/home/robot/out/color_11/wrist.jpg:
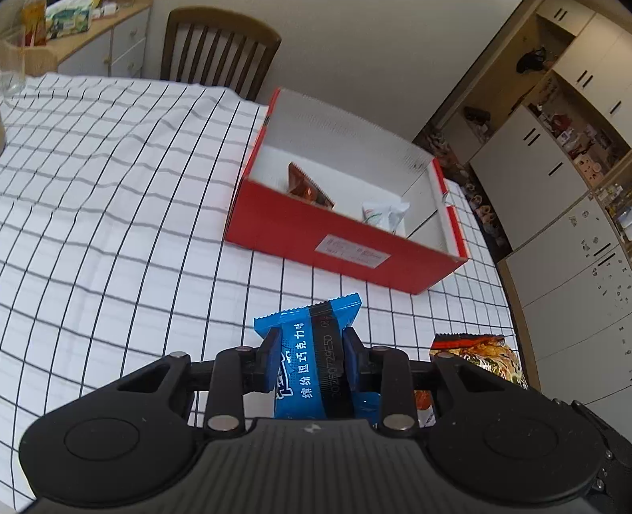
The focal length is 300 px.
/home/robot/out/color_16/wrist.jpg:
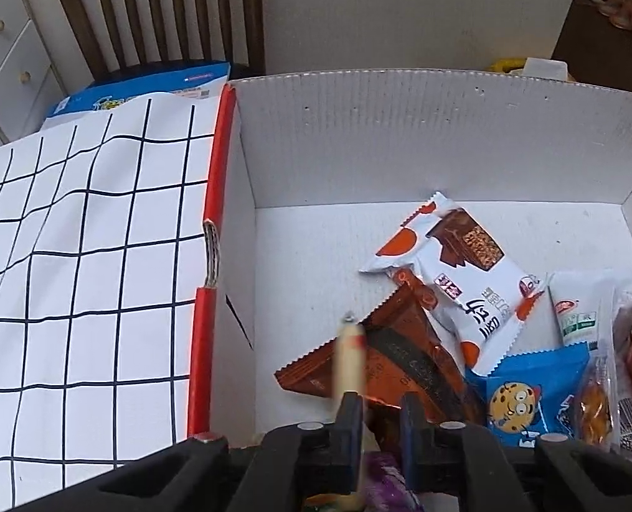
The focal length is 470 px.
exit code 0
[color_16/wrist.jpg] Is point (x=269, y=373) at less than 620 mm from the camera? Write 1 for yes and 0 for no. 1
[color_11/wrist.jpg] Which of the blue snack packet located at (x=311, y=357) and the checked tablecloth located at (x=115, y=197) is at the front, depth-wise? blue snack packet
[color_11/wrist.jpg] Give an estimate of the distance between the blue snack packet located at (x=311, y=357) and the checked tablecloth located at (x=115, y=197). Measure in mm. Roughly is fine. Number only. 309
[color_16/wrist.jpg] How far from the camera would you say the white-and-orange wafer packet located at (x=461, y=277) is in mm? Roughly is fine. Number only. 239
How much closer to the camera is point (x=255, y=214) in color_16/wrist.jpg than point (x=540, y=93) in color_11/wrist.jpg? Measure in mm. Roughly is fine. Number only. 1355
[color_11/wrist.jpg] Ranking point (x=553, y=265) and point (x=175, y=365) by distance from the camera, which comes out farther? point (x=553, y=265)
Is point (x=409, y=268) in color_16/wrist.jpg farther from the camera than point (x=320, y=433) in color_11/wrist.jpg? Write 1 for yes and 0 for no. 1
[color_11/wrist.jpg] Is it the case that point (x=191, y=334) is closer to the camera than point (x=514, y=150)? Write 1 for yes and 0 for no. 1
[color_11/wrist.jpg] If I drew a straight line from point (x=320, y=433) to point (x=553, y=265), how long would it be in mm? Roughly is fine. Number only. 2141
